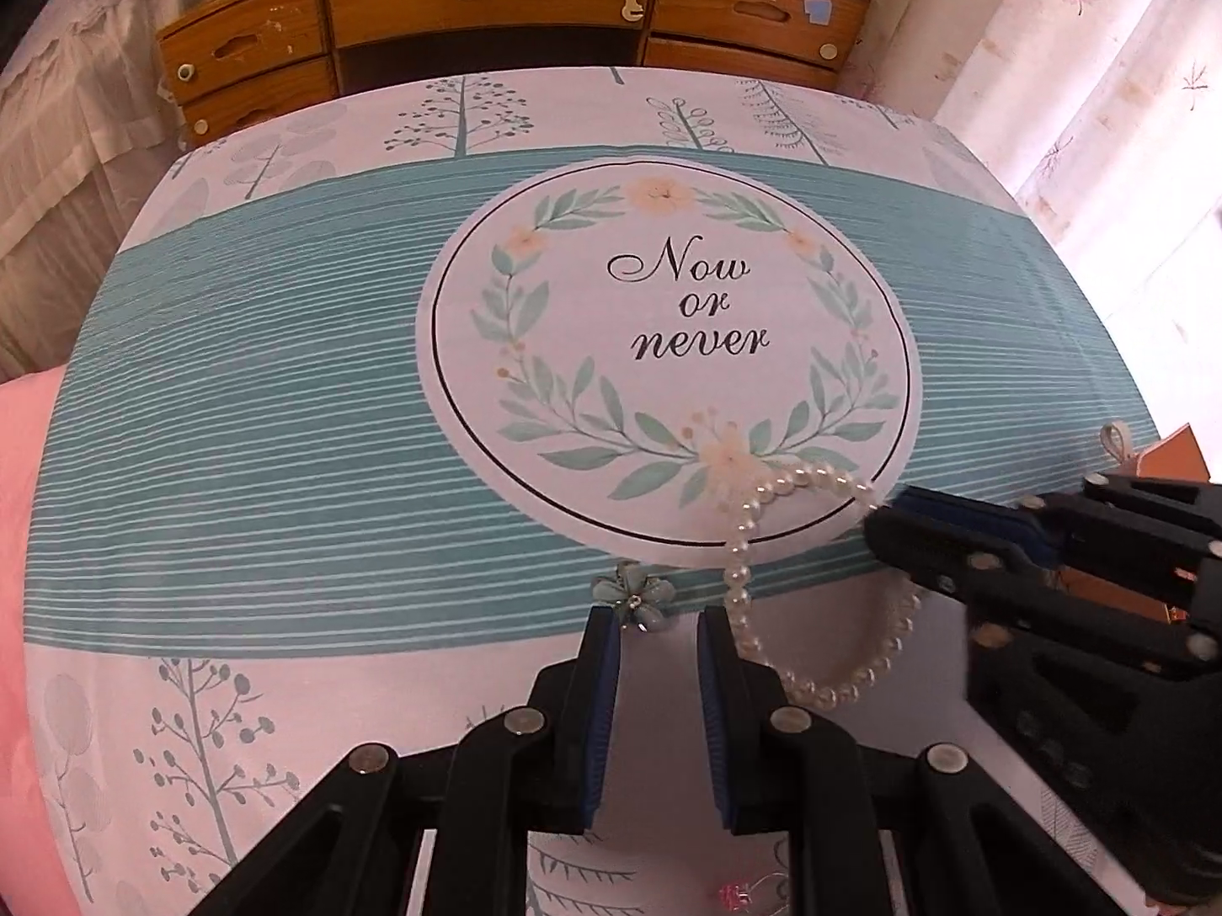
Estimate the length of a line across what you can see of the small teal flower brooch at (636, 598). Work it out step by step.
Actual size ≈ 2.1 cm
Opposite edges: (600, 576), (663, 614)
Size in the image = sqrt((663 - 600)^2 + (614 - 576)^2) = 74 px
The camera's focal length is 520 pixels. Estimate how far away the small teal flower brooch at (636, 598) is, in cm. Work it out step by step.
Depth = focal length * actual size / size in the image = 520 * 2.1 / 74 = 14.8 cm
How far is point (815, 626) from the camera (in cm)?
15.0
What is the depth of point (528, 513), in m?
0.149
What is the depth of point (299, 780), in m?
0.104
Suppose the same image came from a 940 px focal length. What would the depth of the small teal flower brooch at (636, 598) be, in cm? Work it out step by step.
Depth = focal length * actual size / size in the image = 940 * 2.1 / 74 = 26.7 cm
